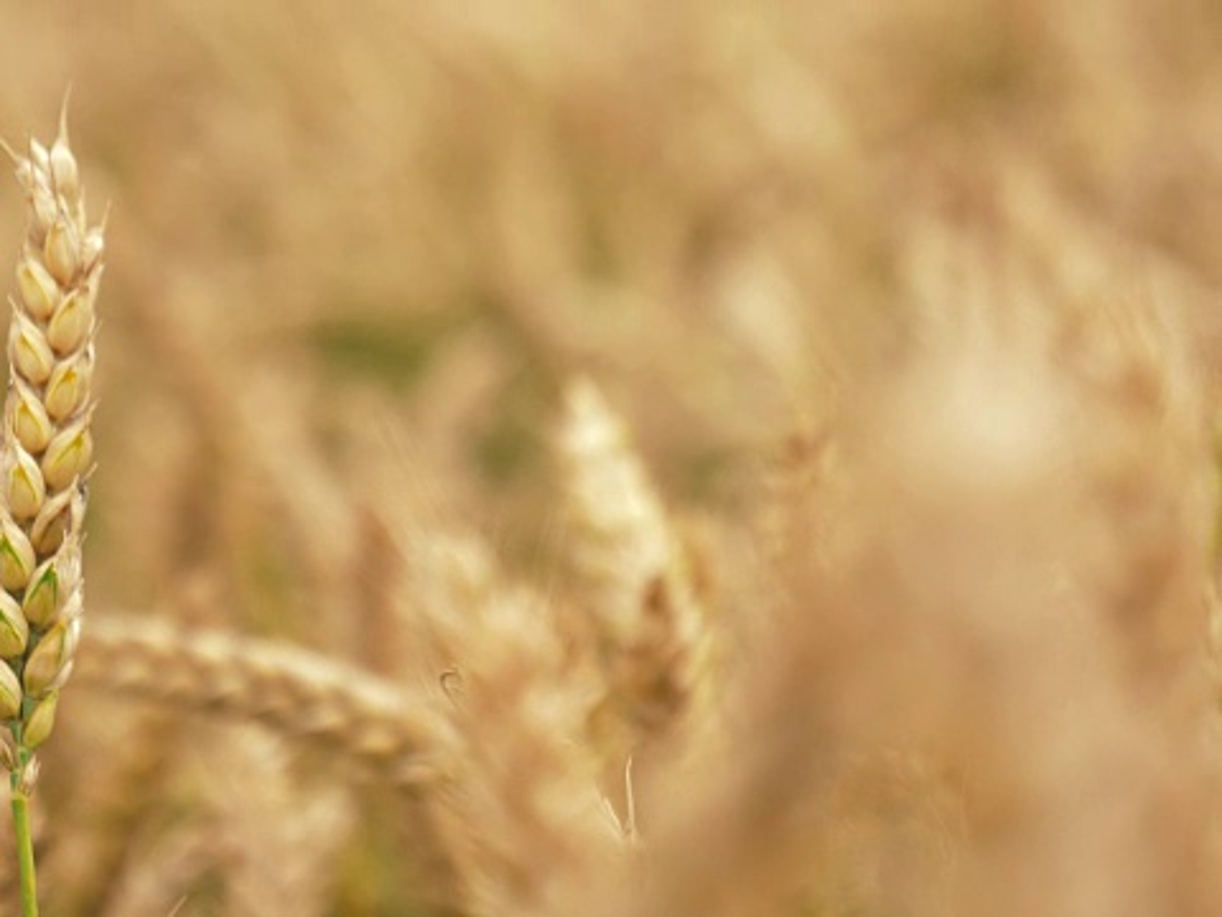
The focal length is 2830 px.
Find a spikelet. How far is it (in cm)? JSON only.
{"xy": [39, 459], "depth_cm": 37.1}
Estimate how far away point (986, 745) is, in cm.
27.2
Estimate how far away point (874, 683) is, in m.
0.271
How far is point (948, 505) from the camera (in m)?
0.265
